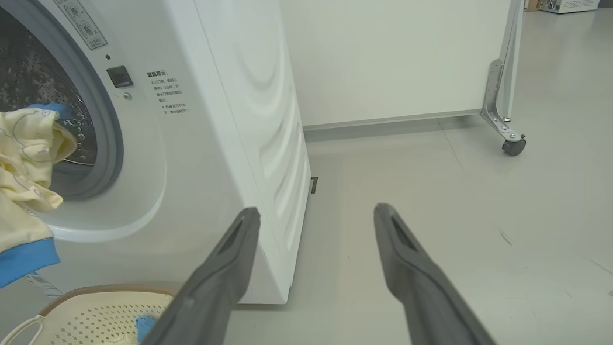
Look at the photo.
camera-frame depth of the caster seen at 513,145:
0.82 m
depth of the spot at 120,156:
0.40 m
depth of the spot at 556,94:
1.09 m
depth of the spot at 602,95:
1.02 m
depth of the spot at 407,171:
0.86 m
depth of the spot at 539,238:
0.60 m
